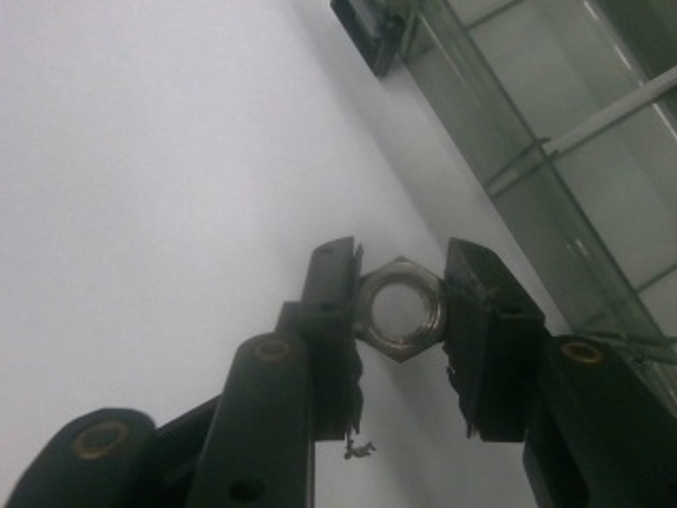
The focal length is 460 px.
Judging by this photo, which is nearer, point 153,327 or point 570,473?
point 570,473

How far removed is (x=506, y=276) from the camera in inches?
3.36

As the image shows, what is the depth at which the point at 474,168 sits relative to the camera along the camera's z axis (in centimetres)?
13.3

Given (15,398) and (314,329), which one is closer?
(314,329)

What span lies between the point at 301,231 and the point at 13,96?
0.097 metres

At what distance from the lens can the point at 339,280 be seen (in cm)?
8.8

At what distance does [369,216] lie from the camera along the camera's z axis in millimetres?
136

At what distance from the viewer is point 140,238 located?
137 mm

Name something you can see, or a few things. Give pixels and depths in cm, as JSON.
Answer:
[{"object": "steel nut", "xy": [398, 312], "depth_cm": 9.9}, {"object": "open divided box", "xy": [650, 159], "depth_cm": 13.6}]

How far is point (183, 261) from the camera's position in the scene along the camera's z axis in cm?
13.7

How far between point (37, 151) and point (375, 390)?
0.124 metres

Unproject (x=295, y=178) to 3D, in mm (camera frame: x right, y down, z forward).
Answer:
(-13, -22, 138)

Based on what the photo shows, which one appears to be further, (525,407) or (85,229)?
(85,229)

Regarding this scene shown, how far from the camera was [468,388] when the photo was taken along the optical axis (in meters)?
0.082

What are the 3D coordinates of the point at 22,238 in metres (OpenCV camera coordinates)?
(-0.093, -0.005, 0.138)

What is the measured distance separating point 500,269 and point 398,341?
0.083 feet

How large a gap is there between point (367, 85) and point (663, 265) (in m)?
0.104

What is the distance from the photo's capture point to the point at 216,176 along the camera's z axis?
139mm
